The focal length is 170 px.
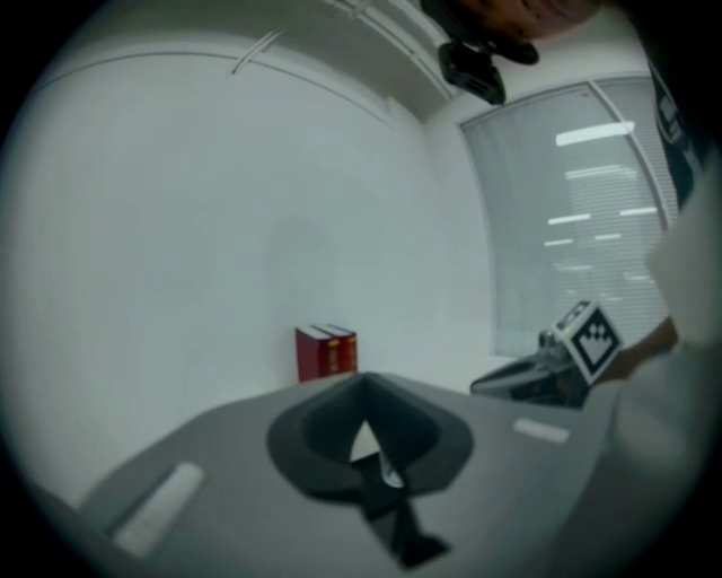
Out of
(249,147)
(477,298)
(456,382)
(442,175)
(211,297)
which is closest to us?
(211,297)

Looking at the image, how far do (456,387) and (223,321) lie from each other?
0.780m

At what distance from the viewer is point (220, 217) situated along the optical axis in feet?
1.127

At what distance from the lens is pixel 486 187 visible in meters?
0.811

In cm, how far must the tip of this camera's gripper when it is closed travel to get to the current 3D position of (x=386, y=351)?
61.0

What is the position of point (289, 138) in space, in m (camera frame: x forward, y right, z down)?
(0.447, -0.252, -0.522)

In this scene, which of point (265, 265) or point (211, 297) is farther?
point (265, 265)

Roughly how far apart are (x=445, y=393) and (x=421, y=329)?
0.824 m

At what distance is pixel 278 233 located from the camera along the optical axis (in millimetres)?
440

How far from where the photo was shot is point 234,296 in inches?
14.44

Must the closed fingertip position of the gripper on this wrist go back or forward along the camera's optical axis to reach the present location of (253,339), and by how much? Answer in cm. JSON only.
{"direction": "forward", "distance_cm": 27.9}

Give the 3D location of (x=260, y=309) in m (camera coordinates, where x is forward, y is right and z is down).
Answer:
(0.406, -0.268, 0.055)

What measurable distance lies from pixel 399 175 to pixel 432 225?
1.139ft

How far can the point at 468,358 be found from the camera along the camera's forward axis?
0.803 m

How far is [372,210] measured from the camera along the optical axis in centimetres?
66.2

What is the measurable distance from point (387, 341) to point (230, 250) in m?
0.627

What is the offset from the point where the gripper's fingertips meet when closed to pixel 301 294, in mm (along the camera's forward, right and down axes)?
(369, -184, -39)

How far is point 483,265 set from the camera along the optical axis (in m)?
0.862

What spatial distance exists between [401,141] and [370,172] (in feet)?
1.547

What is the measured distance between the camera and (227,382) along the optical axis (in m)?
0.336

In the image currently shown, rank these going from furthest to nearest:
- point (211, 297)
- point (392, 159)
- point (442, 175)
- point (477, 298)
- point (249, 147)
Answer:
point (442, 175) → point (477, 298) → point (392, 159) → point (249, 147) → point (211, 297)

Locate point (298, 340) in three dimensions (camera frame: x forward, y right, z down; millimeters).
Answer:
(436, -174, 140)

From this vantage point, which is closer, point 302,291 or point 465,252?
point 302,291

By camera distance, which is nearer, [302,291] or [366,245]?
[302,291]

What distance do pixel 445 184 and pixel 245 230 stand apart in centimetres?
123.4

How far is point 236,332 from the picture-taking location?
0.365 meters

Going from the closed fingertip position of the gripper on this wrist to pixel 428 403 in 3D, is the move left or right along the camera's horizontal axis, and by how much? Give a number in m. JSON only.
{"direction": "right", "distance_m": 0.020}
